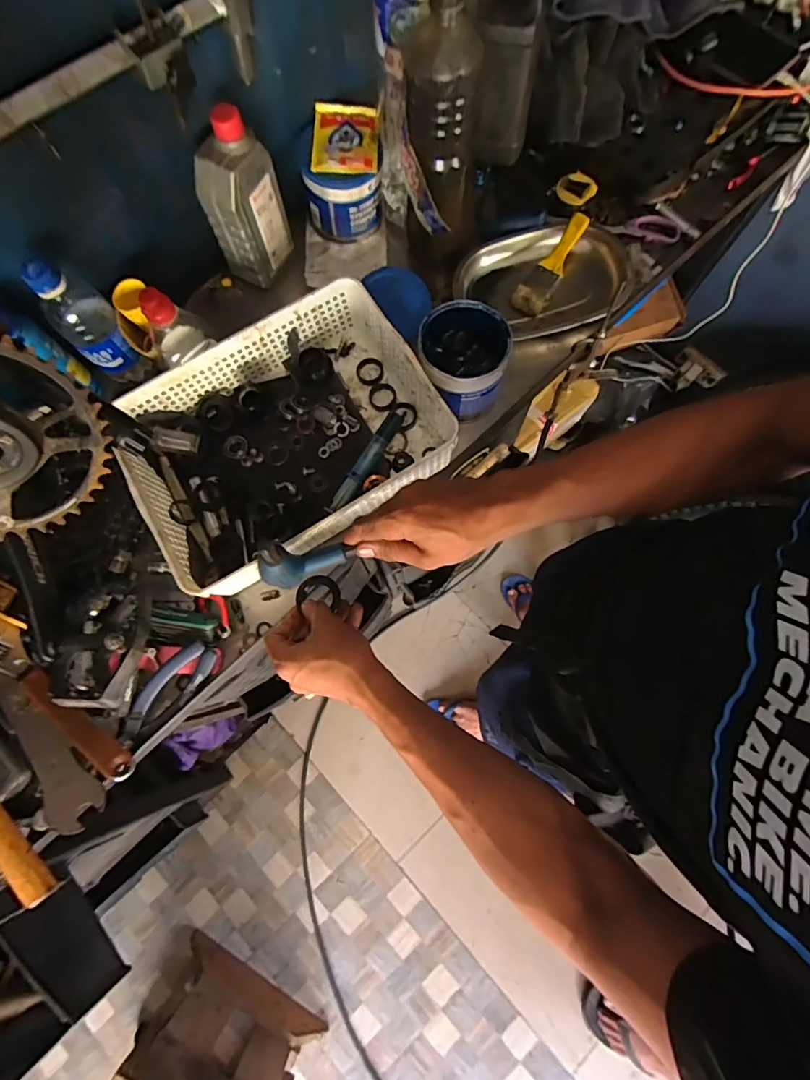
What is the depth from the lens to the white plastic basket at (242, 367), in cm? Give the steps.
Edge pixels: (144, 521), (417, 356)
Physical size across the view ≈ 36.3 cm
Apparent size = sqrt((417 - 144)^2 + (521 - 356)^2) = 319 px
Focal length ≈ 480 px
Distance = focal length * physical size / apparent size = 480 * 36.3 / 319 = 54.6 cm
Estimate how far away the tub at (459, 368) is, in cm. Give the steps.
Edge pixels: (464, 300), (464, 421)
Physical size across the view ≈ 14.2 cm
Apparent size = 421 - 300 = 121 px
Distance = focal length * physical size / apparent size = 480 * 14.2 / 121 = 56.3 cm
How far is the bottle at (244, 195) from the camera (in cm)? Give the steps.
Edge pixels: (217, 103), (265, 288)
Physical size across the view ≈ 22.4 cm
Apparent size = sqrt((265 - 217)^2 + (288 - 103)^2) = 191 px
Distance = focal length * physical size / apparent size = 480 * 22.4 / 191 = 56.3 cm
